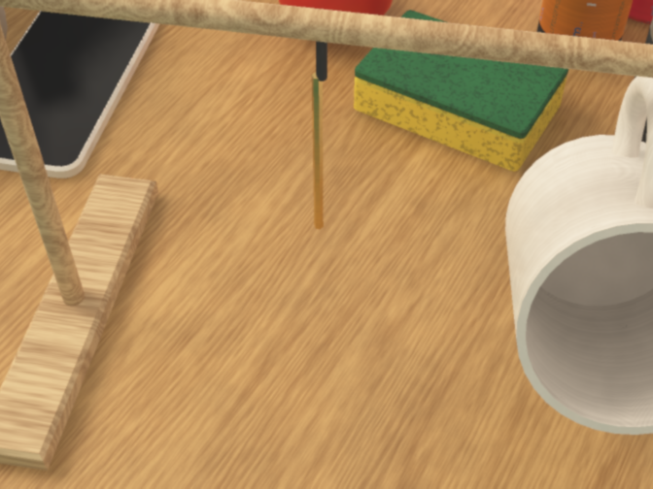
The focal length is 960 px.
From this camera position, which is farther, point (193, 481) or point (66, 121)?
point (66, 121)

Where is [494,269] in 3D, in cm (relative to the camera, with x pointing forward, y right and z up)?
(46.4, 8.2, -1.2)

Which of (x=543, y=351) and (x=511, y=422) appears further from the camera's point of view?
(x=511, y=422)

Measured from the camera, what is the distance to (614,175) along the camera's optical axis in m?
0.33

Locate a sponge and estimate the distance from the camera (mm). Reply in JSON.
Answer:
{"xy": [461, 99], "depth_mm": 501}

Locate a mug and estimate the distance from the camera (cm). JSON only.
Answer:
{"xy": [630, 294], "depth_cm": 39.6}

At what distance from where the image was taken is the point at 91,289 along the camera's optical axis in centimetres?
44.1

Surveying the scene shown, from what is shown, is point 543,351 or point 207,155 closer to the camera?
point 543,351

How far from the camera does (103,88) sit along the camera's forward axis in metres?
0.54

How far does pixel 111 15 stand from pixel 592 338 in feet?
0.71

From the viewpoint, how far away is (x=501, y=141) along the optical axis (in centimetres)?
49.6

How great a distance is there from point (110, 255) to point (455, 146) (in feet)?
0.63

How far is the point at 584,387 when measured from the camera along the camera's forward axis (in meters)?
0.34

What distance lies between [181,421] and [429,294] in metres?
0.13

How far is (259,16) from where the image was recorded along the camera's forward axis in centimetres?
29.9

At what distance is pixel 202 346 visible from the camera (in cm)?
43.5

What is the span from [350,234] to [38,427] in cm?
17.4

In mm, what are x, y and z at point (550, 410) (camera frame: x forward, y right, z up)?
(412, 97, -72)

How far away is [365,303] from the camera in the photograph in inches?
17.74

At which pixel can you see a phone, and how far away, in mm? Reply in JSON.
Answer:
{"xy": [59, 90], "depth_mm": 539}
